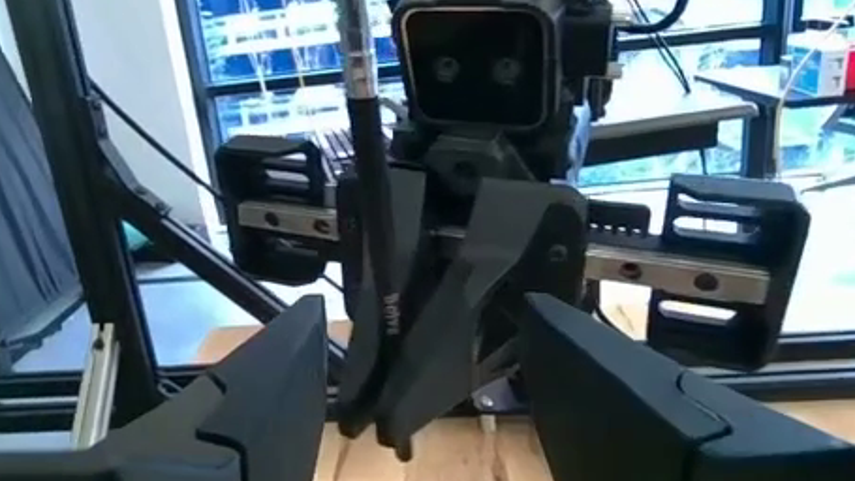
Q: Compute the lateral displacement of the silver ferrule @ (356, 44) from the center of the fingertips.
A: Left by 1.4 cm
Q: Checking: how far is the silver ferrule @ (356, 44) from my camera right now?
A. 24.7 cm B. 16.2 cm C. 10.6 cm D. 6.9 cm
A: C
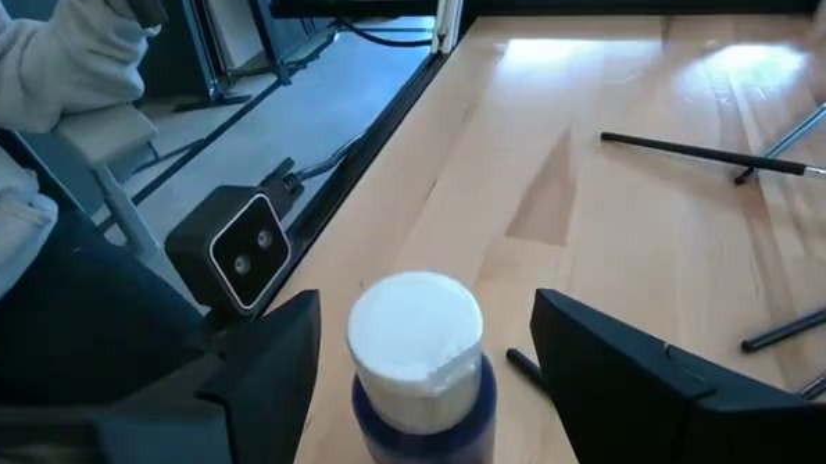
Q: Compute the lateral displacement of the white-capped blue bottle from the center of the fingertips.
A: Left by 0.4 cm
Q: Checking: how far is the white-capped blue bottle from my camera right now?
A. 8.1 cm B. 16.0 cm C. 31.5 cm
A: A
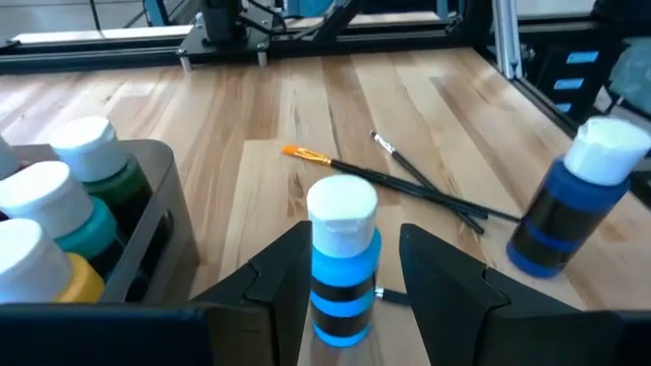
Q: Compute the lateral displacement of the small blue bottle @ (584, 186) from the center of the fingertips.
A. right by 11.3 cm B. left by 11.3 cm
A: A
Q: Checking: how far is the white cap @ (342, 196) from my camera right now?
A. 12.1 cm B. 5.5 cm
A: A
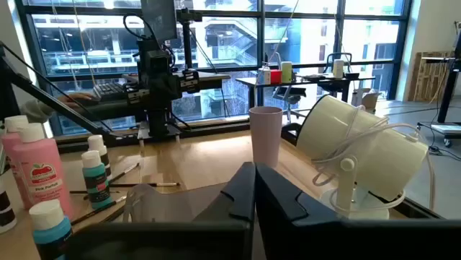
Q: Compute the lateral displacement of the white cap @ (47, 214) from the center of the fingertips.
A. right by 21.3 cm B. left by 21.3 cm
A: B
Q: Checking: how far is the white cap @ (47, 214) from my camera right now?
A. 24.7 cm B. 14.0 cm C. 8.0 cm
A: A
